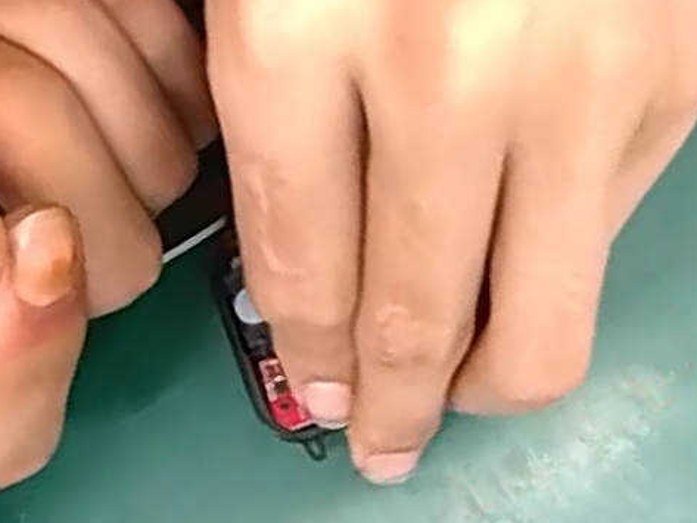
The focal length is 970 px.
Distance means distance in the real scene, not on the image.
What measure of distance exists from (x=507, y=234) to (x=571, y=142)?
1.7 centimetres

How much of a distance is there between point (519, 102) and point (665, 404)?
91 mm

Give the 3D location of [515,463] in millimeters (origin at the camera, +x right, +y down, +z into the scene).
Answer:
(33, 38, 188)

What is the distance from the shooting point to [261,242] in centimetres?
13.7

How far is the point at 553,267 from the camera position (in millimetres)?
130

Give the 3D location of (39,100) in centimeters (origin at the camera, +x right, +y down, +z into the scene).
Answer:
(-4.4, -2.4, 15.0)

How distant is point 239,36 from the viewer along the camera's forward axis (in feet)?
0.387

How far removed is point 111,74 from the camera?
15.8cm

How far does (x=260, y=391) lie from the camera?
187 millimetres

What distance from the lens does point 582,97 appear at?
119 mm

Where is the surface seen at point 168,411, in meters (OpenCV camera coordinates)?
(-0.033, 0.028, 0.198)

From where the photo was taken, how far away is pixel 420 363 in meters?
0.147

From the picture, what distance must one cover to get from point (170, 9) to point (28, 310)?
0.057 metres

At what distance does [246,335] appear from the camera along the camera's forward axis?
0.190 metres

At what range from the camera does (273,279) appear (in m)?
0.141

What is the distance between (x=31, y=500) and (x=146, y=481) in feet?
0.072
